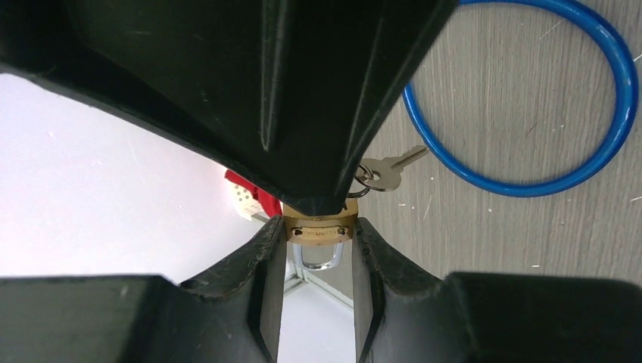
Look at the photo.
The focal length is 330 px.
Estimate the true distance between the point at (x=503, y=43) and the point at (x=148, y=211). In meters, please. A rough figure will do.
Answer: Estimated: 0.61 meters.
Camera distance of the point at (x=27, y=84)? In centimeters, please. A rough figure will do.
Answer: 48 centimeters or so.
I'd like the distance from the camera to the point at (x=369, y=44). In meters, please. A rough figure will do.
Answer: Estimated at 0.06 meters.
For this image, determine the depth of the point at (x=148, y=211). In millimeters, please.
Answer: Maybe 613 millimeters.
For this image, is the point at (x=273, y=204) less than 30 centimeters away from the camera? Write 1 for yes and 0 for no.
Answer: 0
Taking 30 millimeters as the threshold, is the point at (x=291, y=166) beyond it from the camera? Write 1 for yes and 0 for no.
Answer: 1
